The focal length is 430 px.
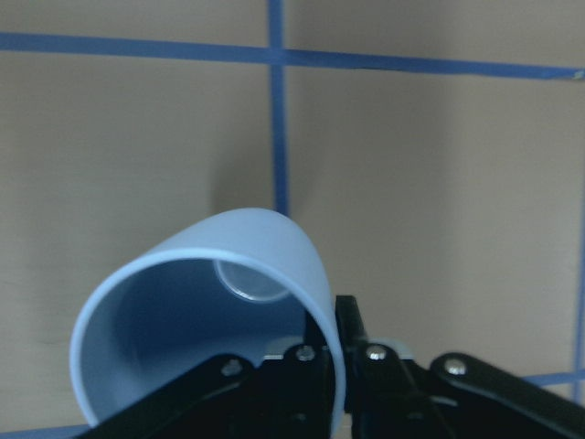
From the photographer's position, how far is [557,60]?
0.996 feet

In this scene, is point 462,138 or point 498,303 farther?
point 498,303

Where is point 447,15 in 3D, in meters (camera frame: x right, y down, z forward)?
(0.097, -0.134, 0.282)

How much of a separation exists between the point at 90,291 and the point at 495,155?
28.7 cm

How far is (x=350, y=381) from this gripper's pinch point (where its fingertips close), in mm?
39

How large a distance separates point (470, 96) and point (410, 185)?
0.242 ft

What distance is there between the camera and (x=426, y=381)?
0.11m

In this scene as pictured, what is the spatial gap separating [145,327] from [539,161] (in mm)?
290

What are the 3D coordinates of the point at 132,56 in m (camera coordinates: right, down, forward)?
(-0.097, -0.094, 0.247)

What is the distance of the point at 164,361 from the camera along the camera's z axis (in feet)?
0.56

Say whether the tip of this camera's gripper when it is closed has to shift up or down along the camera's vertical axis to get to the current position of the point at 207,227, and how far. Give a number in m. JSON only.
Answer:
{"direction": "up", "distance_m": 0.035}

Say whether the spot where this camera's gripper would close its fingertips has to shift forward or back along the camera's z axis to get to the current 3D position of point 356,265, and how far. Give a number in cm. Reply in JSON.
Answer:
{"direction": "forward", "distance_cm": 13.6}

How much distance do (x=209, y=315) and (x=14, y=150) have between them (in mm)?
150

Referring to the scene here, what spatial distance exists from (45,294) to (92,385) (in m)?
0.15

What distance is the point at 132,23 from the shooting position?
244 mm

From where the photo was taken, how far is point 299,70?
0.879 ft

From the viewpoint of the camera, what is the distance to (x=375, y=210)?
0.959 ft

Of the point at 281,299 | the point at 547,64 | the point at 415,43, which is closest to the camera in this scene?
the point at 281,299

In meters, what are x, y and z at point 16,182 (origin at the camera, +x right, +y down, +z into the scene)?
(-0.163, -0.020, 0.245)

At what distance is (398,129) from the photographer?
0.29 m

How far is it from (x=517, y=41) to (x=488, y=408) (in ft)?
0.93

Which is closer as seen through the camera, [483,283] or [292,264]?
[292,264]

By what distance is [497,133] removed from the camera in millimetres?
303

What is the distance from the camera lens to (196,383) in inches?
3.99

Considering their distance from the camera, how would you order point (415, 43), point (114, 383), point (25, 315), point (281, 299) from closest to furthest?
1. point (114, 383)
2. point (281, 299)
3. point (25, 315)
4. point (415, 43)

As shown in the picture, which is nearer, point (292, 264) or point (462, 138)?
point (292, 264)

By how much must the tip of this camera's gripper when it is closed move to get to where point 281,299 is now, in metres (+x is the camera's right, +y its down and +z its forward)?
(-0.021, 0.006, 0.075)
